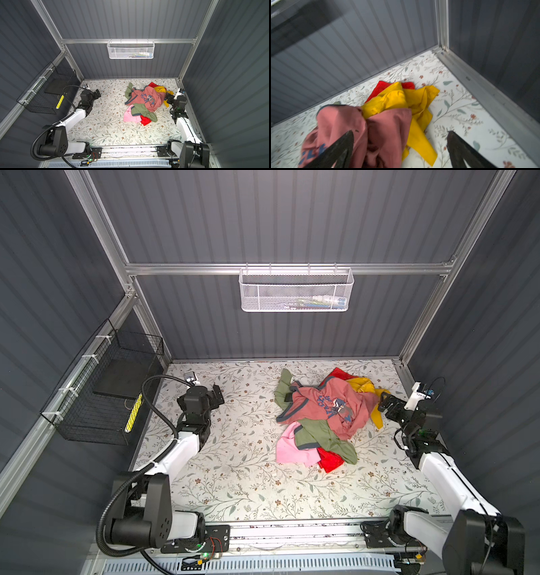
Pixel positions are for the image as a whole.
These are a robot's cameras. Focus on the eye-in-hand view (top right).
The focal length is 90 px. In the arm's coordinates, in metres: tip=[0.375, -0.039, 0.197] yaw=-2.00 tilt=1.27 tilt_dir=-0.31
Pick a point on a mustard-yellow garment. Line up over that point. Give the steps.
Mustard-yellow garment: pixel (416, 101)
Going straight down, the gripper lands at: (427, 161)
Offset right in the picture ≈ -0.003 m
Offset up in the picture ≈ 0.133 m
Picture right, in the arm's axes = (cos(yaw), sin(yaw)) = (cos(-2.00), sin(-2.00)) = (-0.416, -0.909)
Picture up, in the arm's axes = (-sin(yaw), cos(yaw)) = (0.909, -0.416)
Move = offset right · picture right + offset up · picture up = -0.003 · (-0.416, -0.909) + 0.133 · (0.909, -0.416) = (0.122, -0.053) m
Target = tip + move = (0.375, -0.039) + (0.122, -0.053) = (0.497, -0.092) m
Distance to move = √(0.122² + (-0.053)²) = 0.133 m
Lined up before moving (within 0.02 m)? 0.133 ≥ 0.02, so no
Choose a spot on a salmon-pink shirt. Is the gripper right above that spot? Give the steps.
Salmon-pink shirt: pixel (387, 126)
Going straight down, the gripper lands at: (427, 161)
Offset right in the picture ≈ -0.060 m
Offset up in the picture ≈ 0.047 m
Picture right, in the arm's axes = (cos(yaw), sin(yaw)) = (cos(-2.00), sin(-2.00)) = (-0.416, -0.909)
Picture up, in the arm's axes = (-sin(yaw), cos(yaw)) = (0.909, -0.416)
Move = offset right · picture right + offset up · picture up = -0.060 · (-0.416, -0.909) + 0.047 · (0.909, -0.416) = (0.068, 0.035) m
Target = tip + move = (0.375, -0.039) + (0.068, 0.035) = (0.443, -0.004) m
Distance to move = √(0.068² + 0.035²) = 0.076 m
Lined up (within 0.02 m)? 0.076 ≥ 0.02, so no
